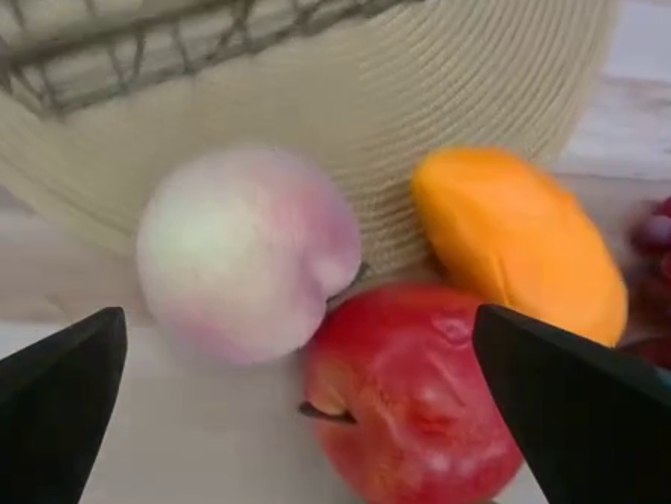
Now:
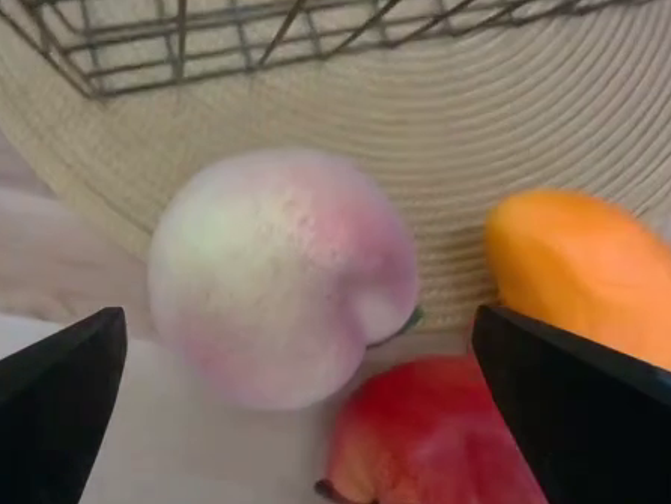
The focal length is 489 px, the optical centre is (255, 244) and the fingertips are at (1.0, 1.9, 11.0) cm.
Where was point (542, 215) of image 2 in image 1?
[456, 171]
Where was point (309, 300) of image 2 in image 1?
[277, 274]
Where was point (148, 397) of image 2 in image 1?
[149, 372]
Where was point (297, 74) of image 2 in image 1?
[232, 69]
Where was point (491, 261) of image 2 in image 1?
[418, 211]
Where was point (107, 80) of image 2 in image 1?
[60, 98]
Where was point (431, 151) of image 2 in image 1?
[359, 121]
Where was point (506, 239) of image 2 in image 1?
[428, 193]
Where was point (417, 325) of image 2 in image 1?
[365, 275]
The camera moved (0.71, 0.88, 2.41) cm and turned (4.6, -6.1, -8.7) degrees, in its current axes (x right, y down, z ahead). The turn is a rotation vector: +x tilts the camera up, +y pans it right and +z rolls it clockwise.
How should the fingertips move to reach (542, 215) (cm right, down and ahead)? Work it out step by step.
In image 1: (456, 171)
Lens distortion: small
With the camera's turn undone = (456, 171) rotated by (-4.6, 6.1, 8.7) degrees = (525, 244)
Parallax in y = 244 − 215 = 29 px
Pixels from centre = 244 − 244 = 0 px
Depth = (focal length × move down − pixels from centre × move ahead) ÷ parallax = (489 × 0.88 − 0 × 2.41) ÷ 29 = (430.32 − 0) ÷ 29 = 430.32 ÷ 29 = 14.8 cm
Right of the camera = (x − centre x) × depth ÷ focal length = (542 − 255) × 14.8 ÷ 489 = 8.7 cm
Down from the camera = (y − centre y) × depth ÷ focal length = (215 − 244) × 14.8 ÷ 489 = -0.9 cm
Offset = (right, down, depth) − fingertips = (8.7, -0.9, 14.8) − (1.0, 1.9, 11.0) = (7.7, -2.8, 3.8) cm
Would the fingertips close on that exact spot? no
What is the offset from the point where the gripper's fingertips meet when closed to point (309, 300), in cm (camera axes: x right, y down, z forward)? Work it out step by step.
In image 1: (277, 274)
Lens distortion: small
With the camera's turn undone = (277, 274) rotated by (-4.6, 6.1, 8.7) degrees = (322, 321)
Parallax in y = 321 − 300 = 21 px
Pixels from centre = 321 − 244 = 77 px
Depth = (focal length × move down − pixels from centre × move ahead) ÷ parallax = (489 × 0.88 − 77 × 2.41) ÷ 21 = (430.32 − 185.57) ÷ 21 = 244.75 ÷ 21 = 11.7 cm
Right of the camera = (x − centre x) × depth ÷ focal length = (309 − 255) × 11.7 ÷ 489 = 1.3 cm
Down from the camera = (y − centre y) × depth ÷ focal length = (300 − 244) × 11.7 ÷ 489 = 1.3 cm
Offset = (right, down, depth) − fingertips = (1.3, 1.3, 11.7) − (1.0, 1.9, 11.0) = (0.3, -0.6, 0.7) cm
Would the fingertips close on that exact spot? maybe
